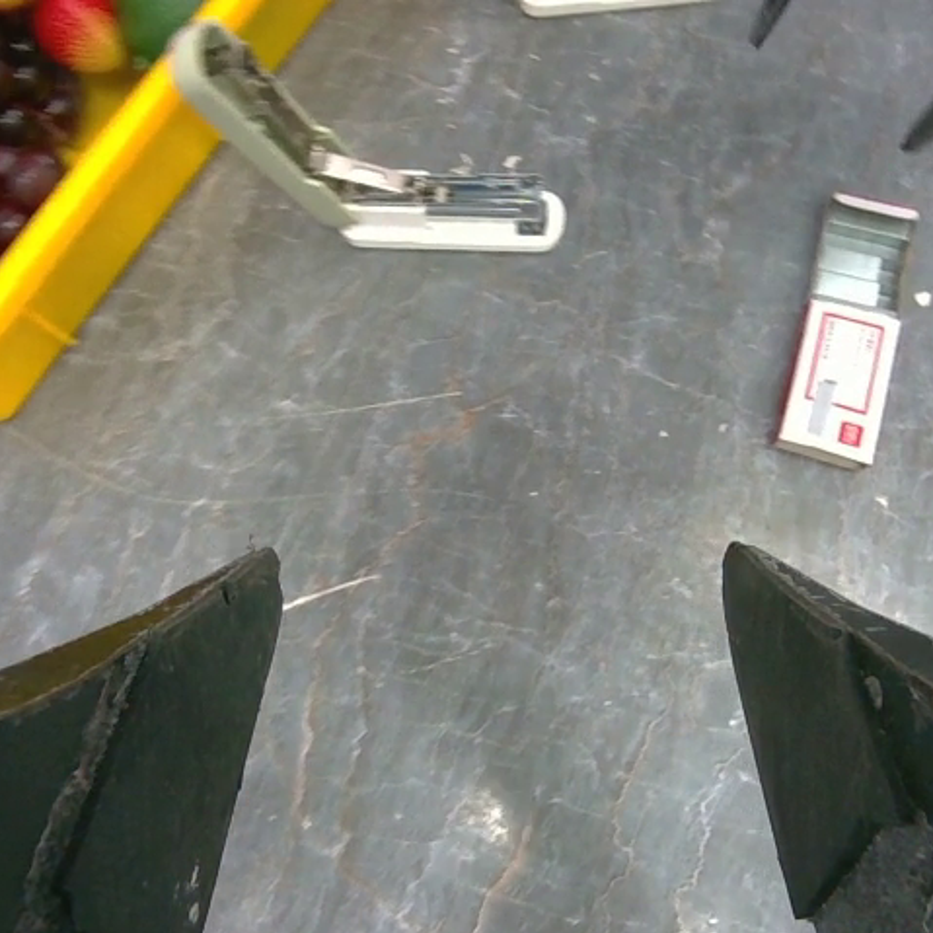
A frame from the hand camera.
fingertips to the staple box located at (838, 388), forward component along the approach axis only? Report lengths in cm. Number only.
15.4
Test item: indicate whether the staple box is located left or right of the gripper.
right
